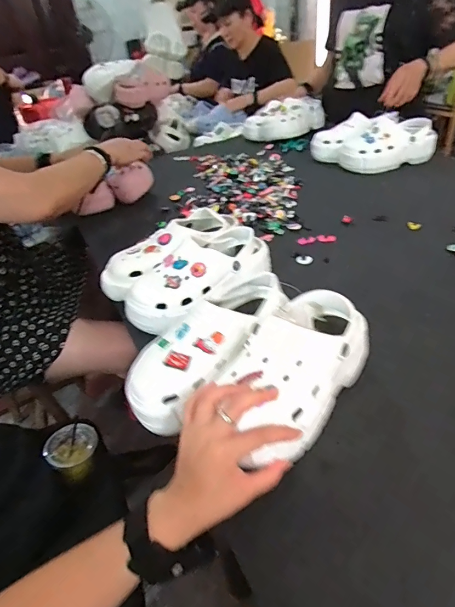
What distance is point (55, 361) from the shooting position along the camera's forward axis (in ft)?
3.032

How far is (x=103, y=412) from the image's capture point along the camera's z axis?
149.1 centimetres

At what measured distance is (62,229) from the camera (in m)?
1.245

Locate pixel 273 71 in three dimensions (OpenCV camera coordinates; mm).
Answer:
(234, -1184, 2012)

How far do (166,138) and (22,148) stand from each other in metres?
0.653

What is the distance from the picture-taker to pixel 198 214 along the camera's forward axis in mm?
760

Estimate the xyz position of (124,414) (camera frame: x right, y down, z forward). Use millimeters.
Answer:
(-392, 419, 1492)

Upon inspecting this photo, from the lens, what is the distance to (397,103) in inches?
40.57

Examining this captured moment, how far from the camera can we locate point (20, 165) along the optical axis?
1195 mm

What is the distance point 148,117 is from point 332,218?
102.6 cm

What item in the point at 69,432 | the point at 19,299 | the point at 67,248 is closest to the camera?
the point at 69,432

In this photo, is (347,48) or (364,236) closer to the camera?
(364,236)

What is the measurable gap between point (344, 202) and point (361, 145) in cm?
23.0

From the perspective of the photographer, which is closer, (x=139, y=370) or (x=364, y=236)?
(x=139, y=370)

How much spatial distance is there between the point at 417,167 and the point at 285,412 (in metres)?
0.926

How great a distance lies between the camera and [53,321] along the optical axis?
0.959 meters

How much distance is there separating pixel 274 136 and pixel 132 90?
0.543 m

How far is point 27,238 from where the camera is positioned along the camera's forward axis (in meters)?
1.320

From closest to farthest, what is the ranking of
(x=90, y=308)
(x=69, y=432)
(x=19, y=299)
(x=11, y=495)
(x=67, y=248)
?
(x=11, y=495) < (x=69, y=432) < (x=19, y=299) < (x=90, y=308) < (x=67, y=248)

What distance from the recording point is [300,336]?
1.409 feet

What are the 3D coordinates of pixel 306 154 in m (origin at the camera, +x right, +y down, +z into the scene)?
(0.240, -0.453, 1.199)

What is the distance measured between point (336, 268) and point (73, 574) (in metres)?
0.595
